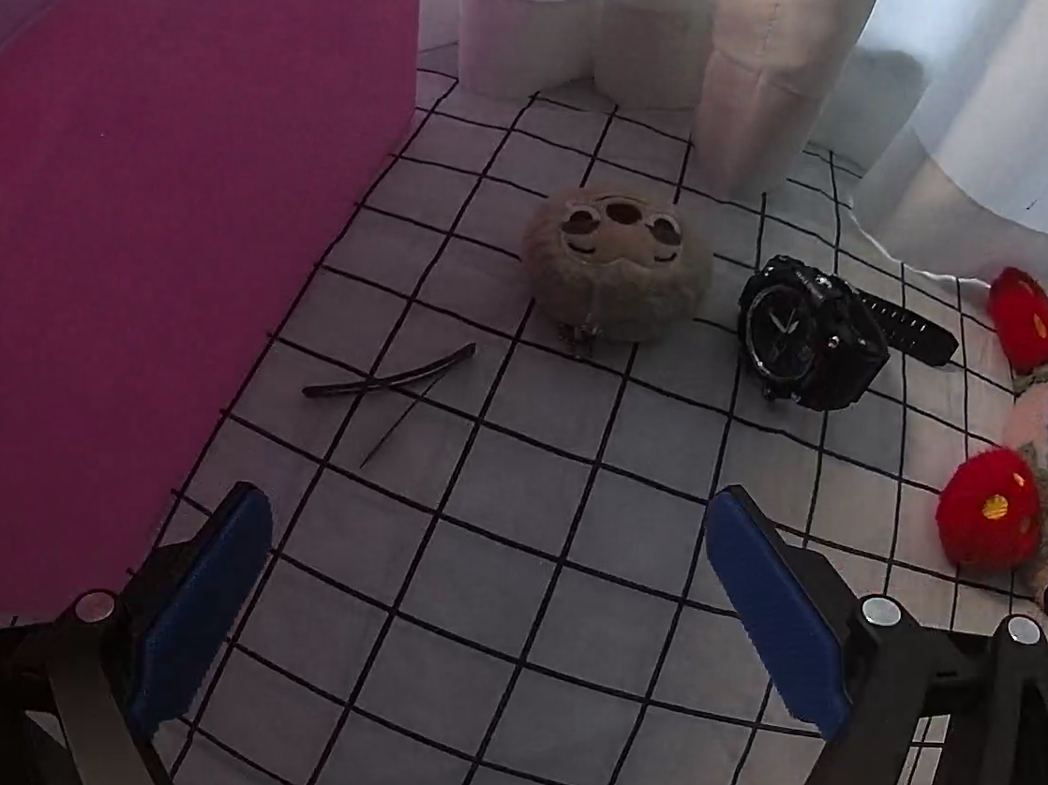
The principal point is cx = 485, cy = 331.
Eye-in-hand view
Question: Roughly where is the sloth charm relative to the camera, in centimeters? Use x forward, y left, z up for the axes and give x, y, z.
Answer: 20.7, -4.6, 2.3

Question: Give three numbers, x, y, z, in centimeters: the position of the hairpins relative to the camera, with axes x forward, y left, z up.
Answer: 22.1, 3.7, -2.0

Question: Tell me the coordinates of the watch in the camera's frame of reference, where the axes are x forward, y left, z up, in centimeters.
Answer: 18.8, -12.0, -0.5

